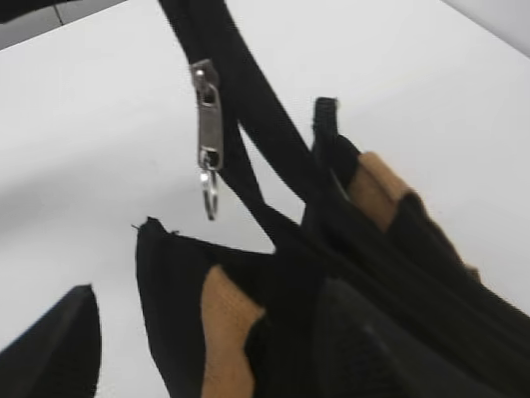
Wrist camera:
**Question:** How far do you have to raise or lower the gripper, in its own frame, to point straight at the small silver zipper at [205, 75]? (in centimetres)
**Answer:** up by 5.2

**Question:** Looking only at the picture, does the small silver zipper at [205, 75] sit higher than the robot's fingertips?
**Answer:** yes

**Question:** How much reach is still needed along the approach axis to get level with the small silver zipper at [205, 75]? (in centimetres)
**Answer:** 5.2

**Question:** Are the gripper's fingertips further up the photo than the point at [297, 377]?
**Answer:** yes

